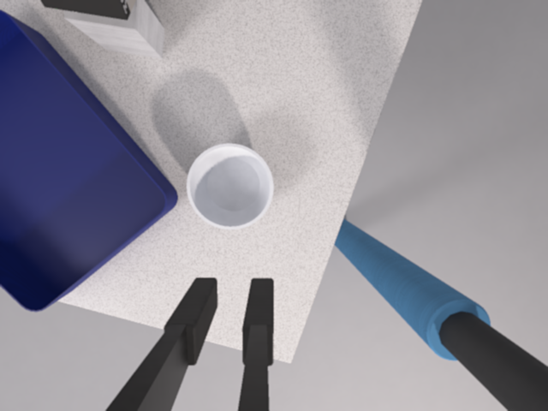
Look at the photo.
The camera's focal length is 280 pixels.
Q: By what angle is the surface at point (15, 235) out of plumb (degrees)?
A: 90 degrees.
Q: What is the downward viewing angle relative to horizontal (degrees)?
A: 82 degrees.
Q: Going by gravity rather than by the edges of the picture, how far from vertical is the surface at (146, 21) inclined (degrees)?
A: 0 degrees.
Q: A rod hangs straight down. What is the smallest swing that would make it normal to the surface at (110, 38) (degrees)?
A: 90 degrees.
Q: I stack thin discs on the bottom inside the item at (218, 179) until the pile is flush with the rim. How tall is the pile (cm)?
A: 3.8 centimeters.
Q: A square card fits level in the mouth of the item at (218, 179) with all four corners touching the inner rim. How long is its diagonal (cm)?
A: 8.9 centimeters.
